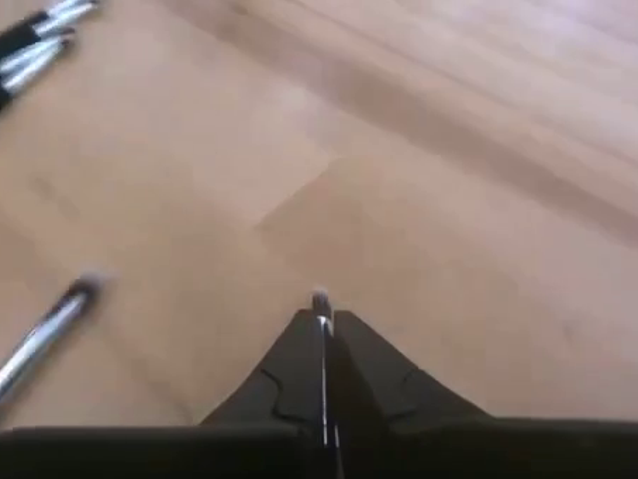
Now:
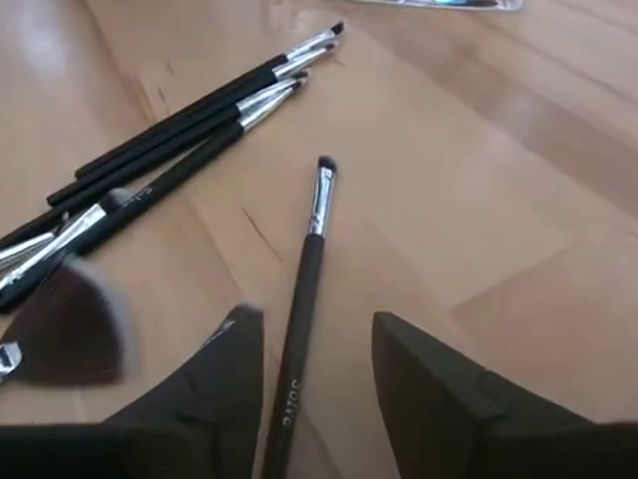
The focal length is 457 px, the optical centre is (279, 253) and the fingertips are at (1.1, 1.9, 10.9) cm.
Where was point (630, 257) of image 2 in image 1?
[390, 163]
